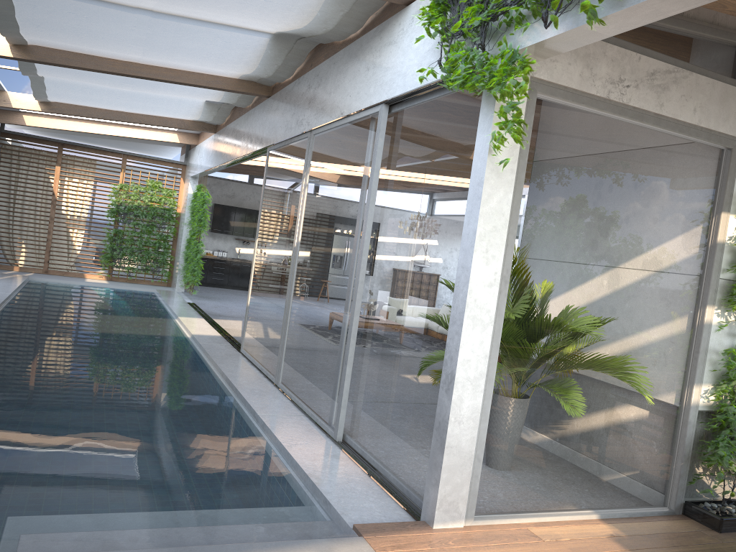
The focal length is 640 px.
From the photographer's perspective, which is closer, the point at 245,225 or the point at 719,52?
the point at 719,52

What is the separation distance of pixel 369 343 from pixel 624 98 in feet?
8.17

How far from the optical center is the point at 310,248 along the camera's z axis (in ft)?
20.7

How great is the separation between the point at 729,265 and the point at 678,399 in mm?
1011

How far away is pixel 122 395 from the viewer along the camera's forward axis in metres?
5.83

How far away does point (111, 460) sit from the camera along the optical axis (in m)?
4.25

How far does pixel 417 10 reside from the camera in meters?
4.64

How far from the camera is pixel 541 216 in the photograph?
3.84 metres

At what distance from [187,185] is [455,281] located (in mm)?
12702

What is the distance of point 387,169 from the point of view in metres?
5.03

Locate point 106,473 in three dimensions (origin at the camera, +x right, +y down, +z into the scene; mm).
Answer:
(-1653, 1245, 4022)

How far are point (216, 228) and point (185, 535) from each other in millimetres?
14932

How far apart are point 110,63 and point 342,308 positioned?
476cm

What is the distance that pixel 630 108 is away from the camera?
3.98 meters

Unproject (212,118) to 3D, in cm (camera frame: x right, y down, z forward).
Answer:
(-280, -284, 1147)

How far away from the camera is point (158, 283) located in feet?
52.3

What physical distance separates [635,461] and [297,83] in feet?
17.4

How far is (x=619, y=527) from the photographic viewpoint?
409cm

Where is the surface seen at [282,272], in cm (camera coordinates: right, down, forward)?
(-96, -4, 712)

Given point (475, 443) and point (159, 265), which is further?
point (159, 265)

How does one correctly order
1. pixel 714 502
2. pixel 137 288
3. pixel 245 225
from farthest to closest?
1. pixel 245 225
2. pixel 137 288
3. pixel 714 502

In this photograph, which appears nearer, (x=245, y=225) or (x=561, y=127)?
(x=561, y=127)

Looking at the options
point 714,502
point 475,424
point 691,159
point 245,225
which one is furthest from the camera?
point 245,225
